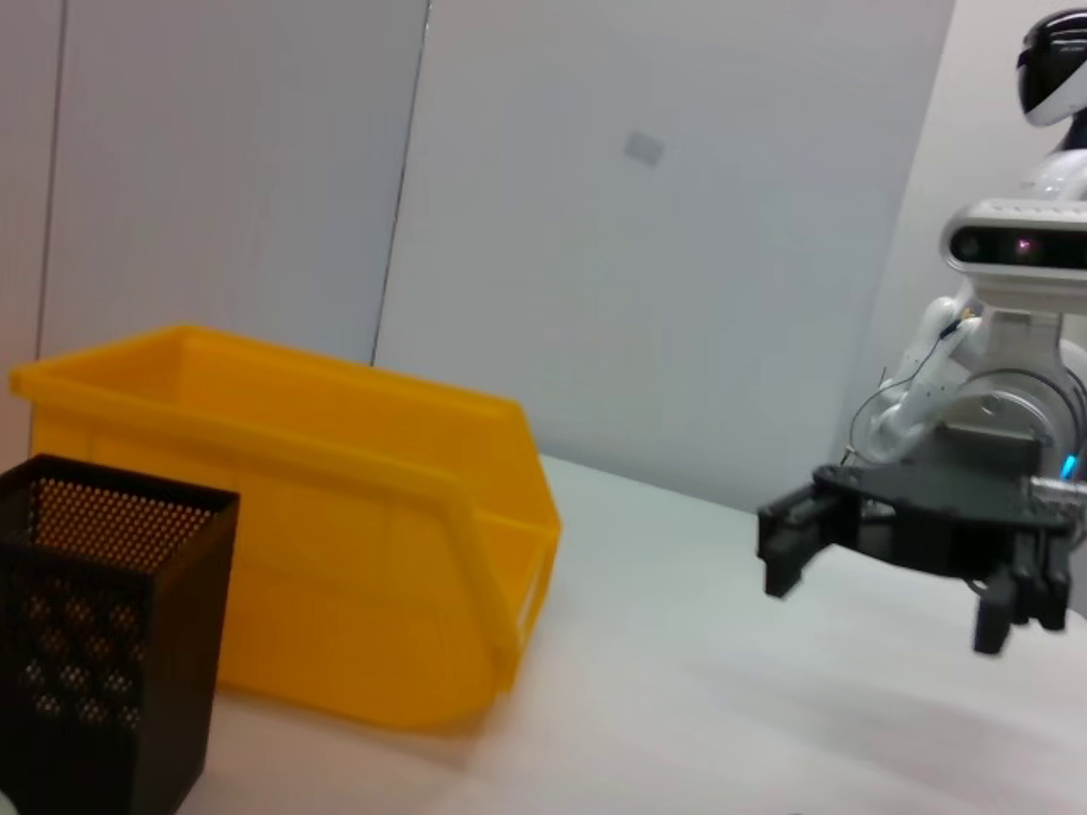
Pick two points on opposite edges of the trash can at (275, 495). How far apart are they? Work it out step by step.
True size ≈ 17.3 cm
Edge pixels: (230, 692), (309, 353)
Size in pixels = sqrt((309 - 230)^2 + (692 - 353)^2) = 348 px
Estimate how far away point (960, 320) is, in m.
1.861
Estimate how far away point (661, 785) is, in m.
0.440
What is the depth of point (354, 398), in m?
0.527
